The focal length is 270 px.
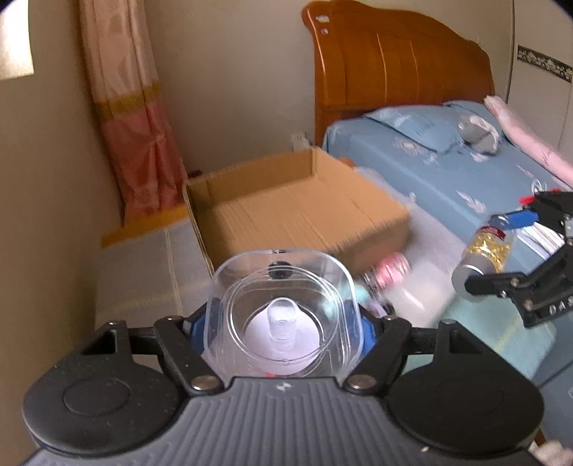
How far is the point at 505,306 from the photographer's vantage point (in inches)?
10.84

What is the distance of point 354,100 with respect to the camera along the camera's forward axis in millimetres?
1085

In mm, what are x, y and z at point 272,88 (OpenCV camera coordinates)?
(-52, -710, 1105)

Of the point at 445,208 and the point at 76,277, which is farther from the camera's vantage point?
the point at 445,208

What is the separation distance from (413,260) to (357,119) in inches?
38.81

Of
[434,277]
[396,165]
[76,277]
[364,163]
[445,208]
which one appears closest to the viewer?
[434,277]

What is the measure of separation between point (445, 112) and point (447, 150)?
1.342 feet

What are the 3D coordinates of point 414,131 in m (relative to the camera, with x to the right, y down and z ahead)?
(0.539, -0.449, 0.940)

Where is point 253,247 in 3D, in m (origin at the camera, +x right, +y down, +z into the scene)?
(-0.042, 0.010, 0.364)

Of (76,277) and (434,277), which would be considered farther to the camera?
(76,277)

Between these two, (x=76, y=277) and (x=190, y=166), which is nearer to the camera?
(x=76, y=277)

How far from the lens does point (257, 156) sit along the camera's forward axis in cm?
129.2

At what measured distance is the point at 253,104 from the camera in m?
1.116

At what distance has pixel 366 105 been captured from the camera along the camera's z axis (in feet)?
3.679

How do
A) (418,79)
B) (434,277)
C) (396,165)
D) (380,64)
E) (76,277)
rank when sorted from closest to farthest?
1. (434,277)
2. (76,277)
3. (396,165)
4. (380,64)
5. (418,79)

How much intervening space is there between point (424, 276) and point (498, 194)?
70.7cm

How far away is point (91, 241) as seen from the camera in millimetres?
476

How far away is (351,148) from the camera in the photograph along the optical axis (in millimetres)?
1005

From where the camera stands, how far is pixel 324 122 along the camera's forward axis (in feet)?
3.724

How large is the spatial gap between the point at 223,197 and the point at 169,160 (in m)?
0.563

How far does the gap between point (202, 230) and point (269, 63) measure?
39.47 inches

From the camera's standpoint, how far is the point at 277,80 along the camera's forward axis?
42.78 inches

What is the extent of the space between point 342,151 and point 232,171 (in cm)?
76.4
